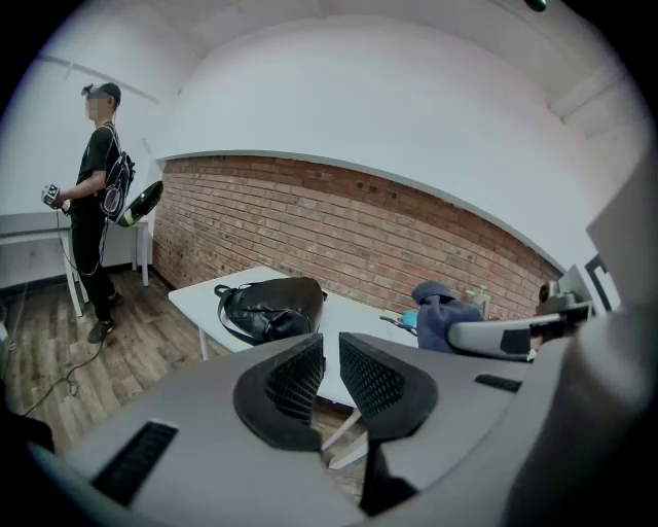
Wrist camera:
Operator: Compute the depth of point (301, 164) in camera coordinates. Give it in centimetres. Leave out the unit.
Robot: 85.8
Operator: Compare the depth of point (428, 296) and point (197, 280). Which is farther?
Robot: point (197, 280)
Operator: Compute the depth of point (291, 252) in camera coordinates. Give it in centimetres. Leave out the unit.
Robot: 93.1
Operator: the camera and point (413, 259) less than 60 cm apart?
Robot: No
